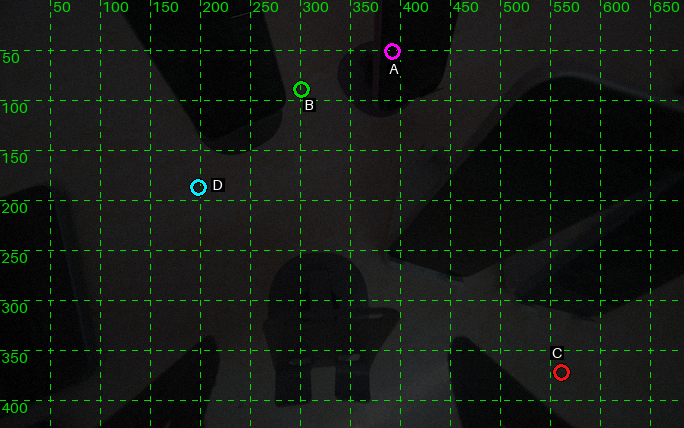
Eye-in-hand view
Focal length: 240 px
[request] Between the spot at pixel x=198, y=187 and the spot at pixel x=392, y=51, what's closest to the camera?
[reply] the spot at pixel x=392, y=51
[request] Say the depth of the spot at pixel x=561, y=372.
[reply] The spot at pixel x=561, y=372 sits about 20.2 cm away.
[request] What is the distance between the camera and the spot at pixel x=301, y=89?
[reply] 24.4 cm, roughly.
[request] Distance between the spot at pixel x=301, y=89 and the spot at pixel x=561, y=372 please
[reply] Roughly 33.5 cm.
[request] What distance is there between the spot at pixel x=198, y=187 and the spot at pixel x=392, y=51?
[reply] Around 18.9 cm, point to point.
